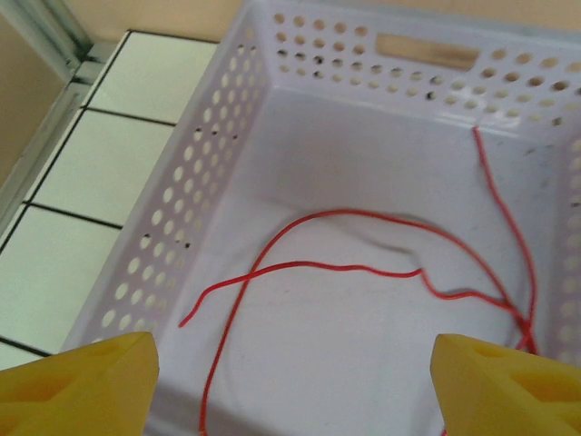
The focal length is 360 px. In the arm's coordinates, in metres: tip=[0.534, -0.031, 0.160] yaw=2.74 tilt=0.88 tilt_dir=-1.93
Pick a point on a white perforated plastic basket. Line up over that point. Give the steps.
White perforated plastic basket: at (303, 122)
Spot straight below the gripper: (304, 368)
Offset right in the picture ≈ 0.003 m
Offset up in the picture ≈ 0.188 m
Picture right, in the arm's axes = (cos(yaw), sin(yaw)) = (cos(2.74), sin(2.74)) = (-0.920, 0.391)
Picture up, in the arm's axes = (-sin(yaw), cos(yaw)) = (-0.391, -0.920)
Move = offset right × picture right + offset up × picture up = 0.003 × (-0.920, 0.391) + 0.188 × (-0.391, -0.920) = (-0.076, -0.172) m
Goal = tip + move = (0.534, -0.031) + (-0.076, -0.172) = (0.458, -0.203) m
Length of the move = √((-0.076)² + (-0.172)²) = 0.188 m
Already lined up (within 0.02 m)? 0.188 ≥ 0.02, so no
